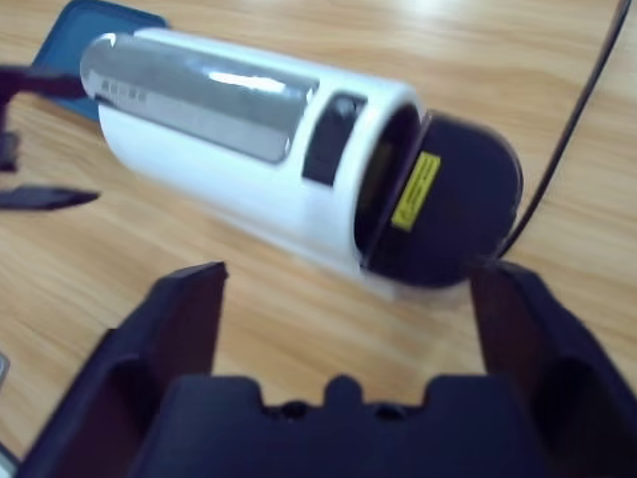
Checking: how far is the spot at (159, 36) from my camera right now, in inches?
10.8 in
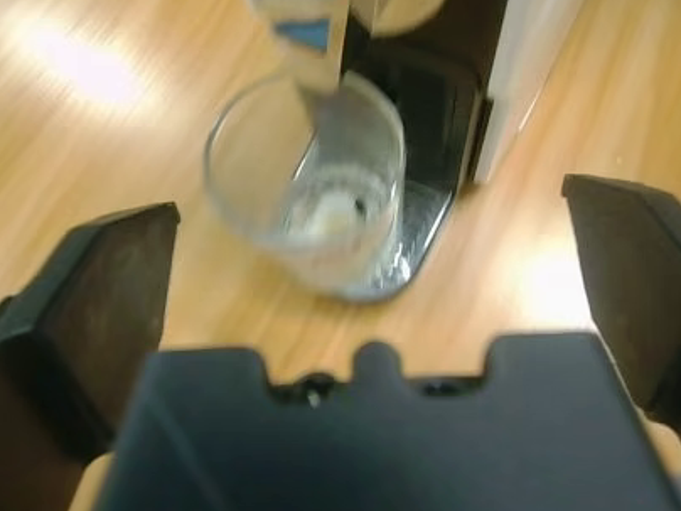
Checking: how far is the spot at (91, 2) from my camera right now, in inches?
13.9 in
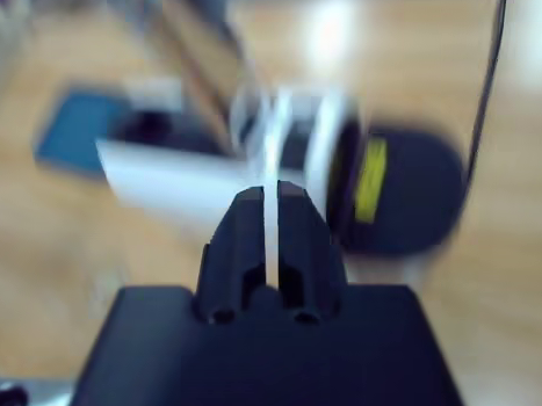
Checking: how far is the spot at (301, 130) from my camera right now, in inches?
8.2 in
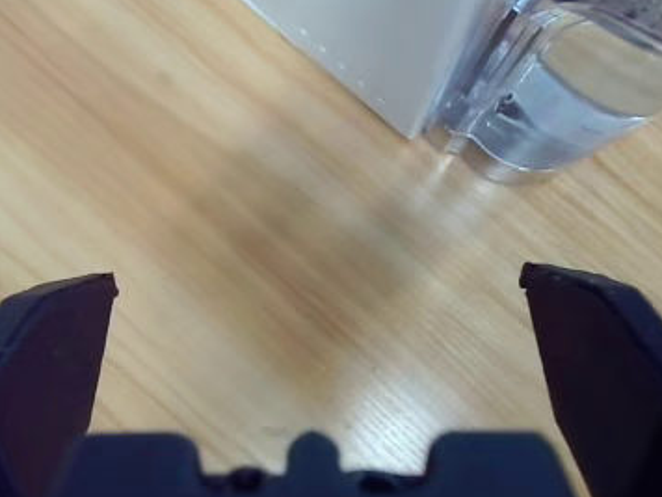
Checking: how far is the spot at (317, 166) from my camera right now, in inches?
11.1 in
